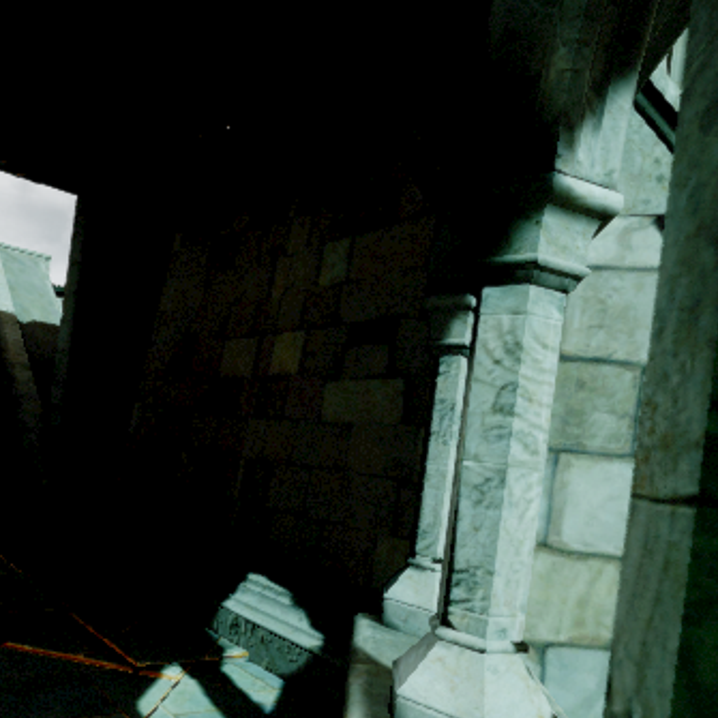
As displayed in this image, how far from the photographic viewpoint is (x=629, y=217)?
3.51m

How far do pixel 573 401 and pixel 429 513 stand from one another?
0.83m

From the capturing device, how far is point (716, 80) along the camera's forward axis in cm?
71

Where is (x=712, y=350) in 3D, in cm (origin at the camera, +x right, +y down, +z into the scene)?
(27, 0, 62)

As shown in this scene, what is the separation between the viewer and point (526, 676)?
72.8 inches

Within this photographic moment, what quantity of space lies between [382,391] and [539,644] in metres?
1.71

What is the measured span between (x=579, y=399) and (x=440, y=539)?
2.96 ft

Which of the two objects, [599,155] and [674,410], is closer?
[674,410]

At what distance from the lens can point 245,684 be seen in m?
3.66

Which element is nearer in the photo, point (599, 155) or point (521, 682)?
point (521, 682)

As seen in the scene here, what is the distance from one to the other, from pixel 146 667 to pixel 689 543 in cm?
371

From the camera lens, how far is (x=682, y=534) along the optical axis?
0.61 meters

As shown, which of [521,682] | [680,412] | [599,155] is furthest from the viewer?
[599,155]

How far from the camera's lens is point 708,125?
708 mm

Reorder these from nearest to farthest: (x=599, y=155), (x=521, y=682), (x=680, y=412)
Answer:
(x=680, y=412)
(x=521, y=682)
(x=599, y=155)

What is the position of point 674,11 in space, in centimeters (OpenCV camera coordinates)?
(95, -107, 257)

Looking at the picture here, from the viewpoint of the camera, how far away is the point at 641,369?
340 centimetres

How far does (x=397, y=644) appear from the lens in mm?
2827

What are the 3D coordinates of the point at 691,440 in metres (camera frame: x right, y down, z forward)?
(0.26, 0.07, 0.62)

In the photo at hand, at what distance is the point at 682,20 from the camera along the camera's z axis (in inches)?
106

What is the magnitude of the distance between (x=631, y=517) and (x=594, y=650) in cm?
286

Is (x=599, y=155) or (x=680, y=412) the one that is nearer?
(x=680, y=412)

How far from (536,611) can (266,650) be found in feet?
5.50
